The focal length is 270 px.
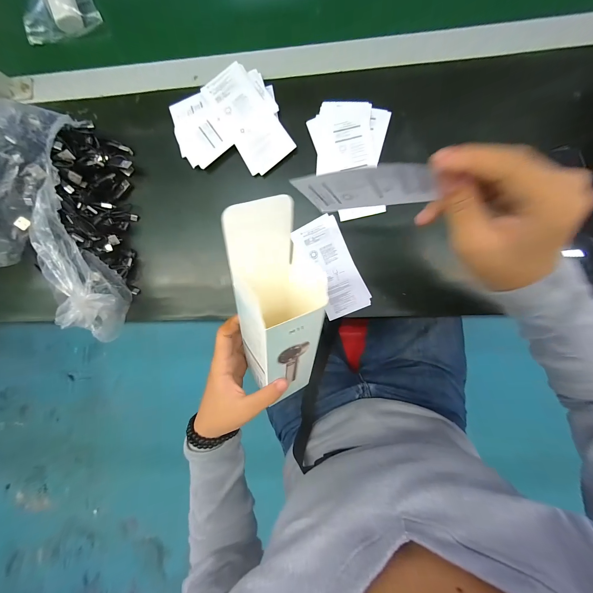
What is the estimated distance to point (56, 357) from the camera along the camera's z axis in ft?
4.027

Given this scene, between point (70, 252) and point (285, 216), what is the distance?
257mm

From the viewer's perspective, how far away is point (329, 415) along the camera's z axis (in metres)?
0.421

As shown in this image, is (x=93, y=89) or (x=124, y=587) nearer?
(x=93, y=89)

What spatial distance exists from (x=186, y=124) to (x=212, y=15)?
56.8 cm

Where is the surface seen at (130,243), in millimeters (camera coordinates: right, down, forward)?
(-227, -72, 363)

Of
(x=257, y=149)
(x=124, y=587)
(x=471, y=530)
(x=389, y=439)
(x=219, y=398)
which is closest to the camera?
(x=471, y=530)

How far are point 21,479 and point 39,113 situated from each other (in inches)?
65.26

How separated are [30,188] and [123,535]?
1531 millimetres

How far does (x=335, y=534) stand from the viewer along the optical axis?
0.206 meters

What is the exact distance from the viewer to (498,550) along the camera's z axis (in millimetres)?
174

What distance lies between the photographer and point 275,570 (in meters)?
0.198

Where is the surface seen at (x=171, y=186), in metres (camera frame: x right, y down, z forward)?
(-0.165, -0.147, 0.352)

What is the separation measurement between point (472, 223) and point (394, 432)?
314 mm

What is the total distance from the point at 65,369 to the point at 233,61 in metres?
1.474

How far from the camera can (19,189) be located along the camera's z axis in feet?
0.974

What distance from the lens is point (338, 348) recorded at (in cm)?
57.1

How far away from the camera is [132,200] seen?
0.356 meters

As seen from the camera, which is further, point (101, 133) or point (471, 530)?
point (101, 133)

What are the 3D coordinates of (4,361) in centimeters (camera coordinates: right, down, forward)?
(-138.7, 31.1, 126.3)

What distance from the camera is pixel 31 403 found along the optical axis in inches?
47.55

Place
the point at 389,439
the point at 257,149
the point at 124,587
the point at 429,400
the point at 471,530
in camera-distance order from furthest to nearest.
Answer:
the point at 124,587
the point at 429,400
the point at 389,439
the point at 257,149
the point at 471,530

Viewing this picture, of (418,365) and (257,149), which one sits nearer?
(257,149)
